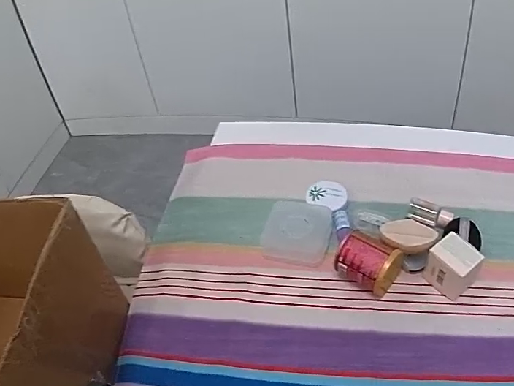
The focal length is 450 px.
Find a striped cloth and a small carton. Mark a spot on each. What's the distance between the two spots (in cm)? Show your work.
Striped cloth: at (230, 330), depth ≈ 50.6 cm
Small carton: at (453, 262), depth ≈ 48.4 cm
Offset across the image ≈ 26.2 cm
Depth offset = 50.6 − 48.4 = 2.2 cm
Distance = √(offset across the image² + depth offset²) = √(26.2² + 2.2²) = 26.3 cm
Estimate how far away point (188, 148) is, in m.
1.41
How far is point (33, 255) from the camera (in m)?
0.48
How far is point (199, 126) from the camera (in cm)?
141.3
